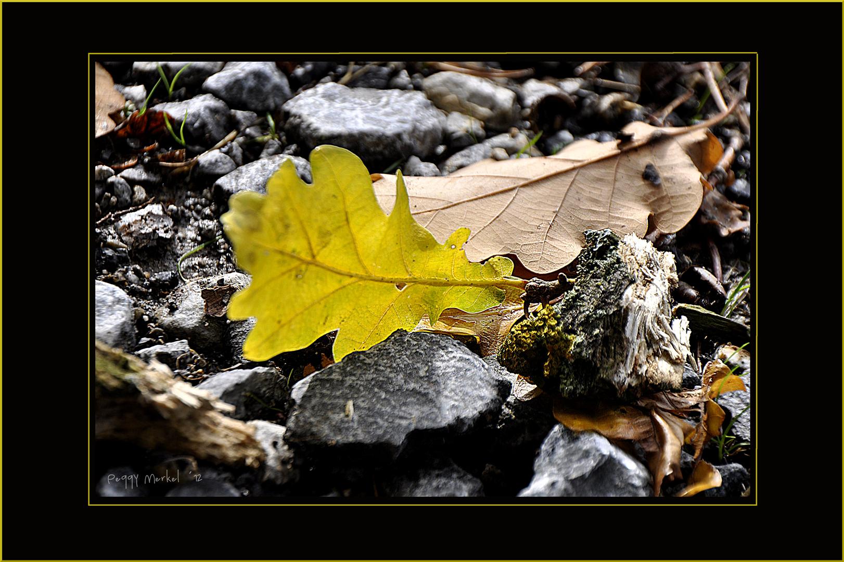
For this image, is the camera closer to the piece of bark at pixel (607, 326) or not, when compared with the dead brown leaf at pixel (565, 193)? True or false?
True
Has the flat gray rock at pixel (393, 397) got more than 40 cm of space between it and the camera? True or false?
False
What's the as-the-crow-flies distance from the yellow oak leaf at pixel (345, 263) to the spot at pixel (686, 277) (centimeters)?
11.9 cm
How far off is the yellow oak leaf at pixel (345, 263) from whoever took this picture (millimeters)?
218 mm
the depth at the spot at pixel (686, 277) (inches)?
10.9 in
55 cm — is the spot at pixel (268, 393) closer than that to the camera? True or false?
True
